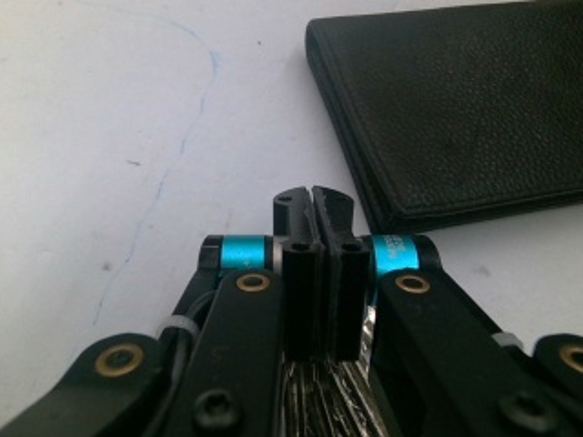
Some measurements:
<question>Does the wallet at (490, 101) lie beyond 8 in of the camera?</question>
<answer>No.</answer>
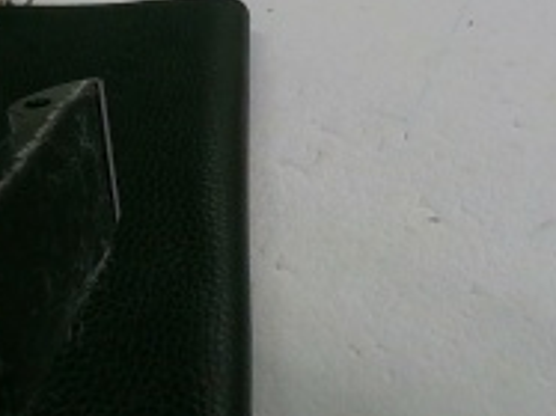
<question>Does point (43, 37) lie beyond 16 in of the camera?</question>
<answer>No.</answer>
